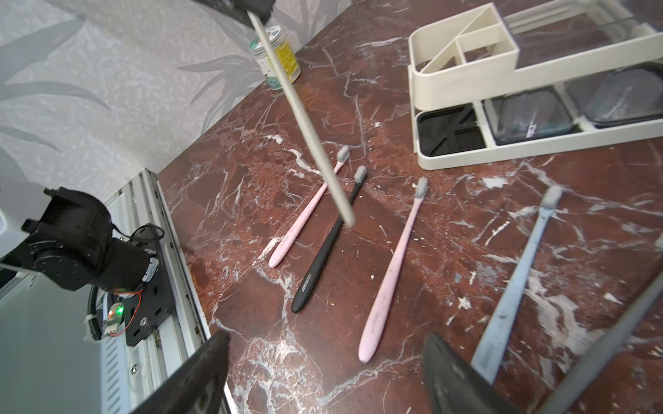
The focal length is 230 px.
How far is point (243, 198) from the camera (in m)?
0.382
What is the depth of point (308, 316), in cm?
24.6
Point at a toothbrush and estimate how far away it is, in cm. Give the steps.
Location: (374, 328)
Edges: (362, 361), (424, 177)
Apparent span = sqrt((424 - 362)^2 + (361 - 177)^2) = 194 px
Real span ≈ 18.4 cm
Distance from the camera = focal length * real span / apparent span = 230 * 18.4 / 194 = 21.8 cm
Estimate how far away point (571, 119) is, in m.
0.222
